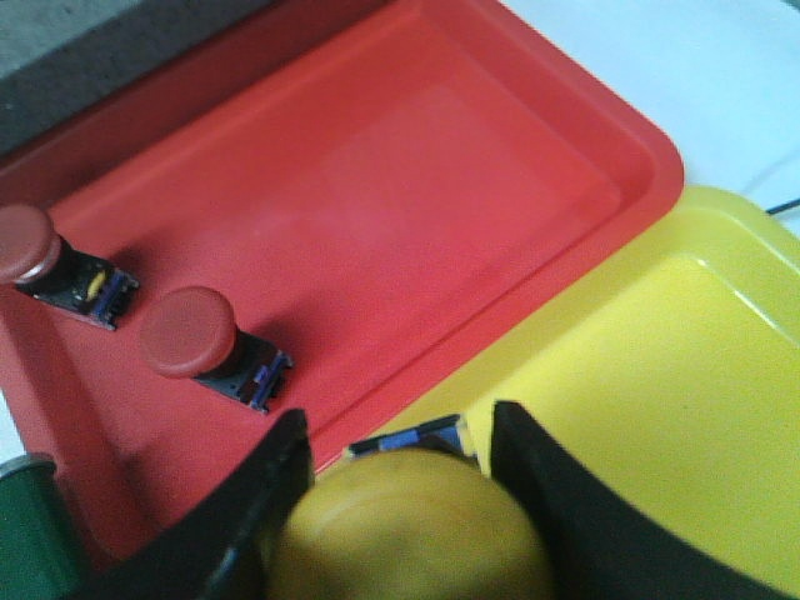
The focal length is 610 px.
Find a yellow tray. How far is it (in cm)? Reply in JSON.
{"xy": [659, 368], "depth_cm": 28.5}
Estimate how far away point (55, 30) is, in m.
0.296
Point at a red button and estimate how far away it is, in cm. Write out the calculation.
Position in the image: (188, 338)
Endpoints: (140, 331), (236, 331)
Apparent size = 236 - 140 = 96 px
Actual size ≈ 3.8 cm
Distance from the camera = focal length · actual size / apparent size = 610 · 3.8 / 96 = 24.1 cm
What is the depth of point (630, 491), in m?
0.264
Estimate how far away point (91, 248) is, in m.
0.354
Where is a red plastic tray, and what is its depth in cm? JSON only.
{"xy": [398, 193], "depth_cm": 34.4}
